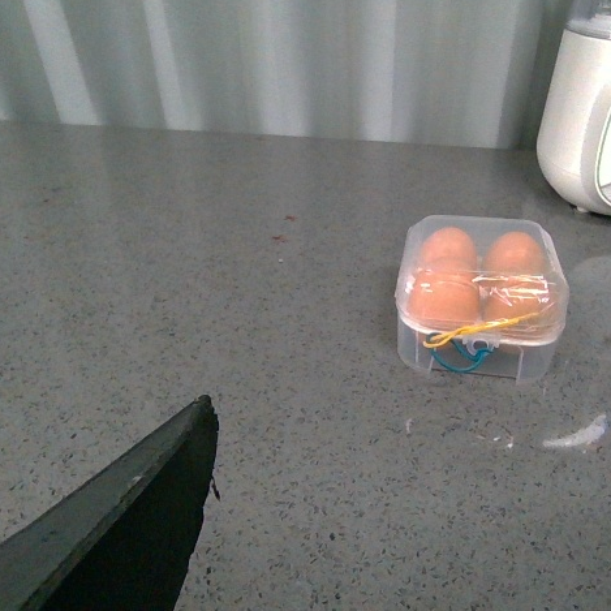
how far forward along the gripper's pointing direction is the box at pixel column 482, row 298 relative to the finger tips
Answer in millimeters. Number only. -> 179
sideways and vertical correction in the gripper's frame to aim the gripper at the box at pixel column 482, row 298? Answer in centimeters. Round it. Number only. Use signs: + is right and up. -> 5, -7
